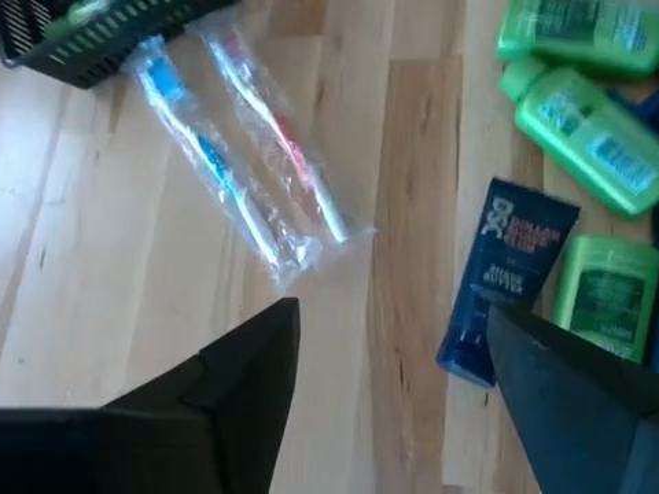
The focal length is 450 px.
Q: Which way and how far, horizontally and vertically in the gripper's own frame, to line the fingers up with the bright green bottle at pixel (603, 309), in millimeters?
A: 96 millimetres right and 33 millimetres down
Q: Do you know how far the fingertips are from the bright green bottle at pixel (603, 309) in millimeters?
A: about 125 millimetres
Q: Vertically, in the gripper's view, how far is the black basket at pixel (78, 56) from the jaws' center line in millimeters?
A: 76 millimetres up
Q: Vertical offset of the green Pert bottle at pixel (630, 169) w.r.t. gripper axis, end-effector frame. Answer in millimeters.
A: 22 millimetres up
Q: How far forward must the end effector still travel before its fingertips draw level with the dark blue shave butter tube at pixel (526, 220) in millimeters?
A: about 115 millimetres
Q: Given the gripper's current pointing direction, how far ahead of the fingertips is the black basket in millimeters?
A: about 199 millimetres
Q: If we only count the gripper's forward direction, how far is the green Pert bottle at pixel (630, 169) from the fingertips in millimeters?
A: about 105 millimetres
